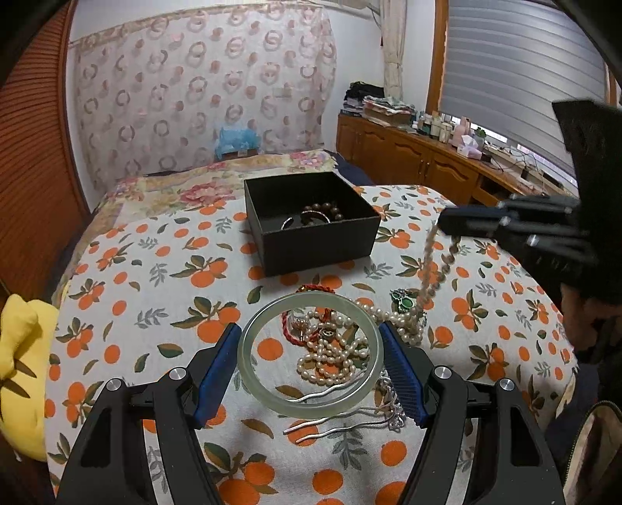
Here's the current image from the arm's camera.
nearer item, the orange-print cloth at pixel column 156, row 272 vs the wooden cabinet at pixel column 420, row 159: The orange-print cloth
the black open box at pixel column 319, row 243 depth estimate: 237 millimeters
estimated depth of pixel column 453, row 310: 227 millimeters
